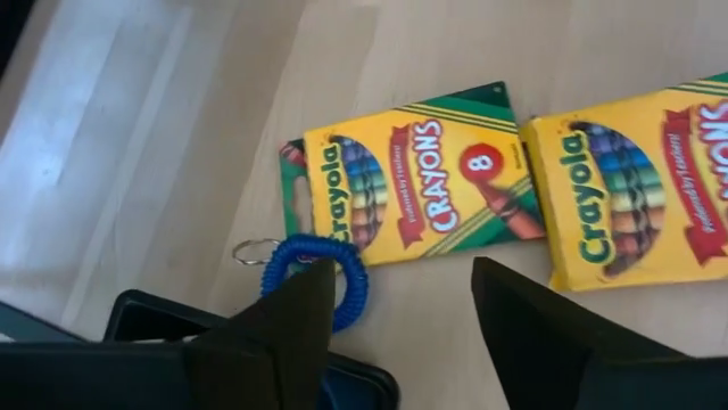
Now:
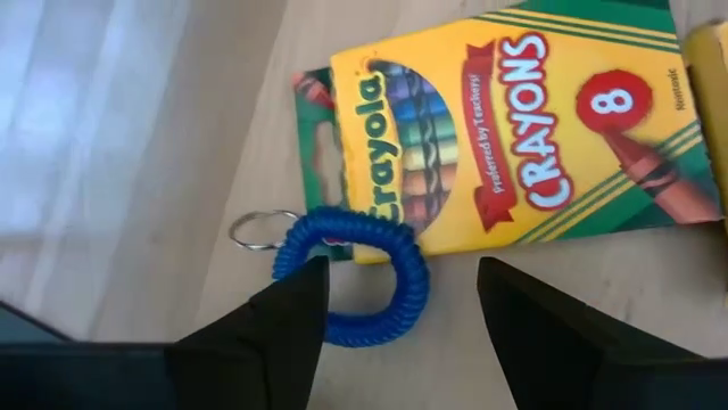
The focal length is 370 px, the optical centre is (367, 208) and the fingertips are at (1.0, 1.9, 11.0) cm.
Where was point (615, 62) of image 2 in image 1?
[481, 138]
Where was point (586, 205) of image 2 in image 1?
[466, 229]
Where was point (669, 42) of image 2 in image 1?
[511, 127]
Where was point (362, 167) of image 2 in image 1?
[324, 207]
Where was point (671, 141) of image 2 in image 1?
[514, 187]
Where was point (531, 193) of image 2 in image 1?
[433, 221]
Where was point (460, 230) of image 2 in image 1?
[388, 248]
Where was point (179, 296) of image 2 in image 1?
[190, 303]
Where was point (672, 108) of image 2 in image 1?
[514, 167]
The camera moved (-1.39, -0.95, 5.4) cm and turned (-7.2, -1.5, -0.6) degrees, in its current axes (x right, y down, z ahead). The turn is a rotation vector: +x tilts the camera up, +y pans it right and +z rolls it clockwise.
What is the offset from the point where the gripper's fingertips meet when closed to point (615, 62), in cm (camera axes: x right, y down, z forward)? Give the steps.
Same point in image 1: (481, 138)
Lens distortion: small
Without the rotation = (481, 138) rotated by (7.2, 1.5, 0.6) degrees = (497, 89)
Shift in x = 497 - 615 = -118 px
Pixels from centre = 497 - 367 = 130 px
Depth = (focal length * move right - pixels from centre * move ahead) / shift = (370 * (-1.39) - 130 * 5.4) / (-118) = (-514.3 - 702) / (-118) = -1216.3 / (-118) = 10.3 cm
Right of the camera = (x - centre x) * depth / focal length = (615 - 367) * 10.3 / 370 = 6.9 cm
Down from the camera = (y - centre y) * depth / focal length = (62 - 208) * 10.3 / 370 = -4.1 cm
Offset = (right, down, depth) - fingertips = (6.9, -4.1, 10.3) - (1.0, 1.9, 11.0) = (5.9, -6.0, -0.7) cm
Would closing now pinch that exact spot? no
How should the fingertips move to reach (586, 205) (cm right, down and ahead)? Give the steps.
Same point in image 1: (466, 229)
Lens distortion: small
Without the rotation = (466, 229) rotated by (7.2, 1.5, 0.6) degrees = (477, 184)
Shift in x = 477 - 586 = -109 px
Pixels from centre = 477 - 367 = 110 px
Depth = (focal length * move right - pixels from centre * move ahead) / shift = (370 * (-1.39) - 110 * 5.4) / (-109) = (-514.3 - 594) / (-109) = -1108.3 / (-109) = 10.2 cm
Right of the camera = (x - centre x) * depth / focal length = (586 - 367) * 10.2 / 370 = 6.0 cm
Down from the camera = (y - centre y) * depth / focal length = (205 - 208) * 10.2 / 370 = -0.1 cm
Offset = (right, down, depth) - fingertips = (6.0, -0.1, 10.2) - (1.0, 1.9, 11.0) = (5.0, -2.0, -0.8) cm
Would closing now pinch that exact spot? no
